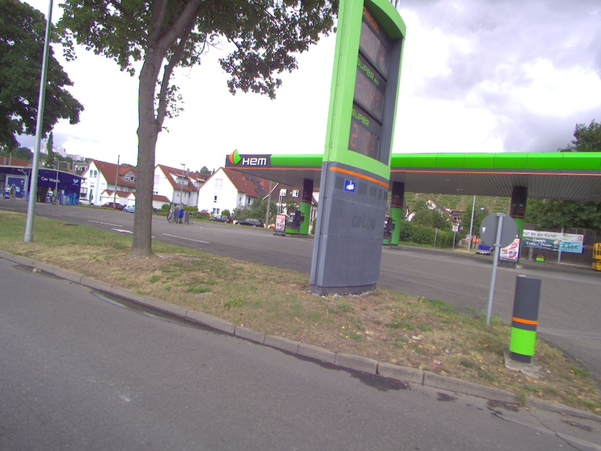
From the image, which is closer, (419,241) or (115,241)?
(115,241)

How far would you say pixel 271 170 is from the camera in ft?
88.9

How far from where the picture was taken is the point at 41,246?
1010 centimetres

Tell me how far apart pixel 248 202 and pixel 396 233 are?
4873cm

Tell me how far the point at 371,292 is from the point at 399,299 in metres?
0.59

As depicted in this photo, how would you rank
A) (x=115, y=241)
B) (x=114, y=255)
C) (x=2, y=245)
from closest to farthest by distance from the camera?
(x=114, y=255) < (x=2, y=245) < (x=115, y=241)

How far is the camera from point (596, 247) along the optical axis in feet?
108

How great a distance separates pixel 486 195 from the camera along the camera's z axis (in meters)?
27.0

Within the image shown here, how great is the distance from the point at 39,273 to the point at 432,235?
173 feet

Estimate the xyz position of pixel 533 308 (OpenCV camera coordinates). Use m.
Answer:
(2.81, 0.96, 4.39)

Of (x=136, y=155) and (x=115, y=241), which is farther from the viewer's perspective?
(x=115, y=241)

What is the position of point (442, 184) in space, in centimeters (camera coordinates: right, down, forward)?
(928, -259, 2417)

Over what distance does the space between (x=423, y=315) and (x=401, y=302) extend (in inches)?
35.4

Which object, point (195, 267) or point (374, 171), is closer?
point (374, 171)

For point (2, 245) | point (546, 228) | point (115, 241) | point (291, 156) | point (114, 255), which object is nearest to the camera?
point (114, 255)

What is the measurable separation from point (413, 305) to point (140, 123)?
7.14m

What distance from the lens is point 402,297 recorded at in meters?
7.47

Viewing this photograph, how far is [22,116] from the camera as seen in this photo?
1994 cm

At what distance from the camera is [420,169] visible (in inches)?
812

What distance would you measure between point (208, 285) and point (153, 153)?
3.75 meters

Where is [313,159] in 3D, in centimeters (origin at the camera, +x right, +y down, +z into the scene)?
(87, -410, 2413)

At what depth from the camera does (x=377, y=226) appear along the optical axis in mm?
7399

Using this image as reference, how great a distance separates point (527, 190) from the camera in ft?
71.1
